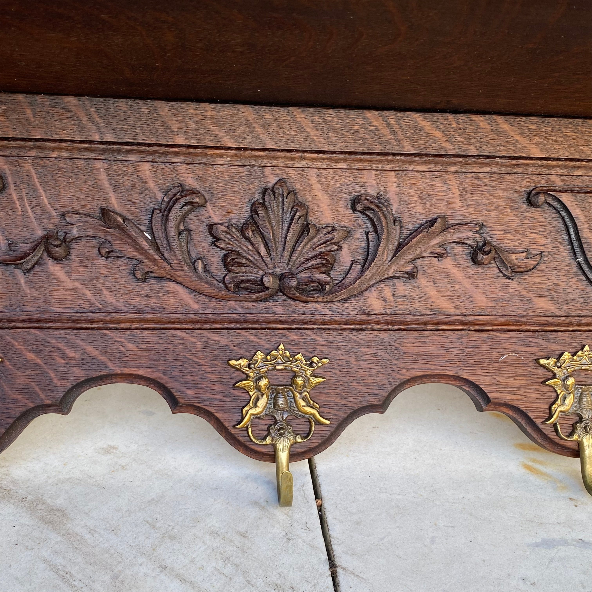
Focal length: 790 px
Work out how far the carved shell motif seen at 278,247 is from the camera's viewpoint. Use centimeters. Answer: 64.8
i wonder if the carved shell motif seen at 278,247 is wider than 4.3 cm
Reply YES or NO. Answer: YES.
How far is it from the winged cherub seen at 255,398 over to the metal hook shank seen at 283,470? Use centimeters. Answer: 6.4
